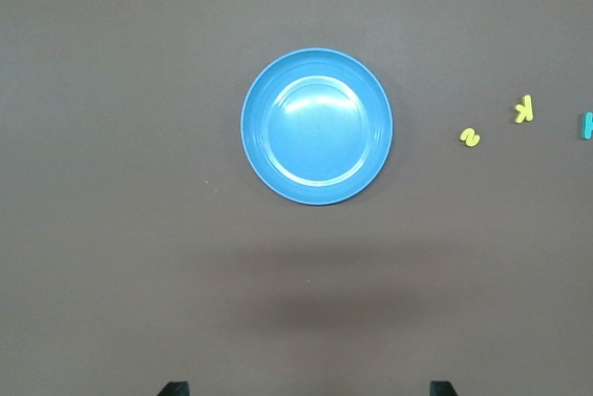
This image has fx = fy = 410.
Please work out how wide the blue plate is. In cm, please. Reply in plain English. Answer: Approximately 19.7 cm.
